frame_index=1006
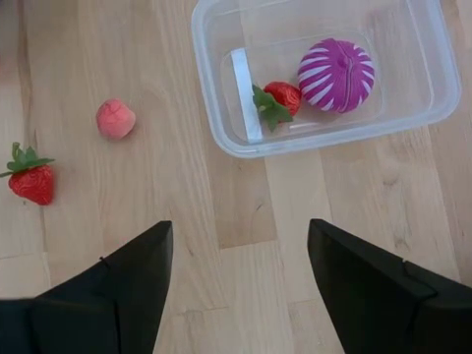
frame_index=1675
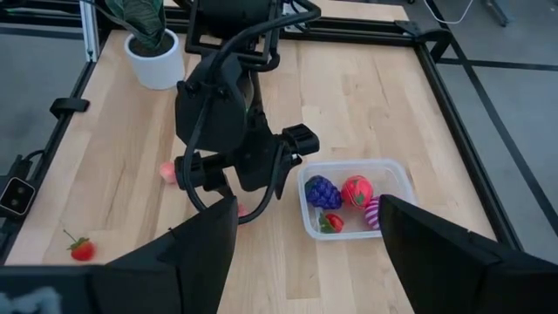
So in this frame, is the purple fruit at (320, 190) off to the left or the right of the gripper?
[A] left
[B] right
[B] right

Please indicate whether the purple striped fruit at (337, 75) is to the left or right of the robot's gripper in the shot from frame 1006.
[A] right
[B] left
[A] right

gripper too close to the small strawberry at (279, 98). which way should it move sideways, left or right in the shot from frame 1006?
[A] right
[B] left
[B] left

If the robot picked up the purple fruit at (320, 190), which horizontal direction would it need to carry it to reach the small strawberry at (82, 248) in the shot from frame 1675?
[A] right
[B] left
[B] left

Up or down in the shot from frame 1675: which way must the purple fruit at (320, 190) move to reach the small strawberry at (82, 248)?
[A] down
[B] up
[A] down

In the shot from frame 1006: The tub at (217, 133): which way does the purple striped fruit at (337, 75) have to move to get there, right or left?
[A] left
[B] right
[A] left

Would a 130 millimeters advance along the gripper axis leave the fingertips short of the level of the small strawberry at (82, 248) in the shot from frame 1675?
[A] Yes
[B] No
[A] Yes

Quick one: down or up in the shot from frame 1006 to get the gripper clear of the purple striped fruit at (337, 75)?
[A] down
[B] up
[A] down

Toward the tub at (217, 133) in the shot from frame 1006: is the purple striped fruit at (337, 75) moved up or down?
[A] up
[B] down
[B] down

